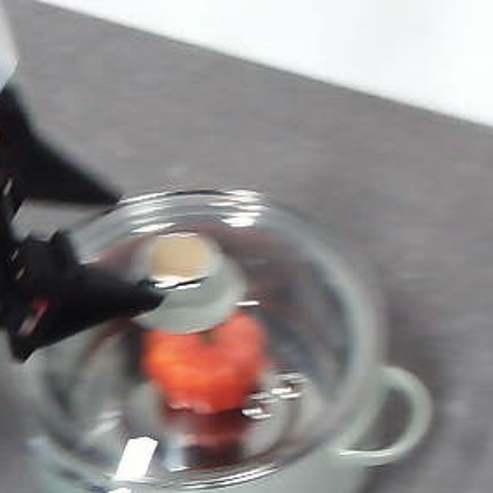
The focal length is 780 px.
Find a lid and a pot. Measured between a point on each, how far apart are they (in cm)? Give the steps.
Lid: at (204, 392), depth ≈ 53.3 cm
Pot: at (192, 485), depth ≈ 43.2 cm
Offset in the image plane ≈ 4.7 cm
Depth offset = 53.3 - 43.2 = 10.1 cm
Total distance = √(offset in the image plane² + depth offset²) = √(4.7² + 10.1²) = 11.1 cm
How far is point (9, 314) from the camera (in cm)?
42.5
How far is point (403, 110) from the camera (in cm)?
83.5
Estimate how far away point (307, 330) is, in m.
0.56
